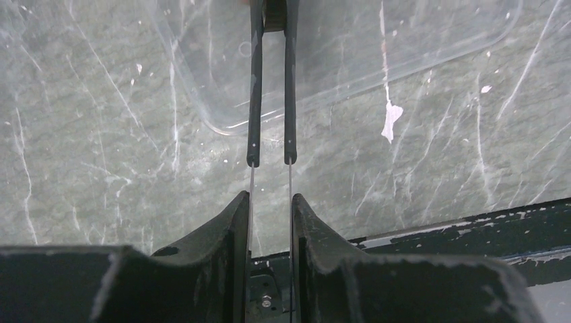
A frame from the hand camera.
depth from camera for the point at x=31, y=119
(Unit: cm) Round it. Around 24 centimeters.
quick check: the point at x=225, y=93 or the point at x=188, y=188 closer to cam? The point at x=225, y=93.
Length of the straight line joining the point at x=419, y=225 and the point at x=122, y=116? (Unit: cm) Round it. Around 30 centimeters.
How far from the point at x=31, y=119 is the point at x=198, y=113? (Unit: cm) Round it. Around 14 centimeters.
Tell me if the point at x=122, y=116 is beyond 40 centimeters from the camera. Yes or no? No.
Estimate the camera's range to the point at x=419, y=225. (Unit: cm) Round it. Around 30 centimeters.
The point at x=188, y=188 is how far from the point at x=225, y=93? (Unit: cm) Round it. Around 10 centimeters.
